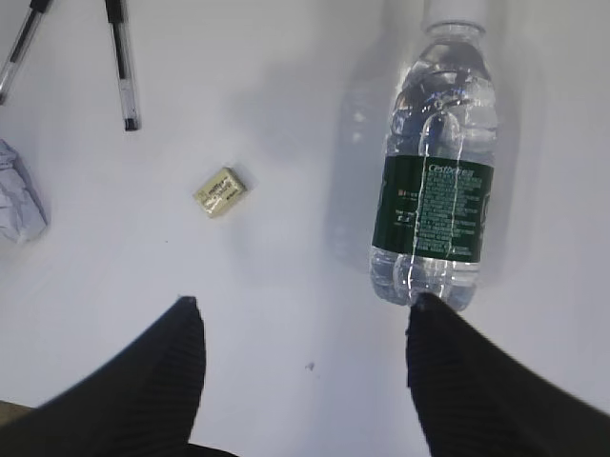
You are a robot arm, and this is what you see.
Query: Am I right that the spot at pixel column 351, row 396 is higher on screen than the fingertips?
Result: No
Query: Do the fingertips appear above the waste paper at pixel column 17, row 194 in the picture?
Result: No
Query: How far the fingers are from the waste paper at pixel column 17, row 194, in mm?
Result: Approximately 329 mm
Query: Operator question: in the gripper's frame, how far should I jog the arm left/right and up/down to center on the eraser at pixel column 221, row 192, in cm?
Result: 5.3 cm to the left, 5.0 cm down
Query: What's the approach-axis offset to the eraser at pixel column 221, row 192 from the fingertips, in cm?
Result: Approximately 20.3 cm
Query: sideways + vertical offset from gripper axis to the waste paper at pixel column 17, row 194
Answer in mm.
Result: 214 mm to the left, 66 mm down
